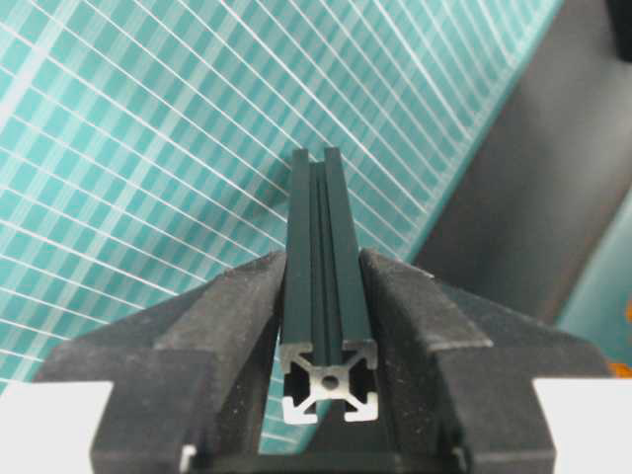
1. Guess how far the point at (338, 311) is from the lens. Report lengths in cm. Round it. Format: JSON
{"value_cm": 13}
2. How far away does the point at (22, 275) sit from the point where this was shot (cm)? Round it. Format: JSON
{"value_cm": 20}
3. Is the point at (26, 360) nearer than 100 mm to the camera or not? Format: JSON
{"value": false}
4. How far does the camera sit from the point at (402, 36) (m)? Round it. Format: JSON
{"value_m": 0.27}
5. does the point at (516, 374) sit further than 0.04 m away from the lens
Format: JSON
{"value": true}
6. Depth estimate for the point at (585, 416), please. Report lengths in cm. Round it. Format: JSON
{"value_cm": 8}
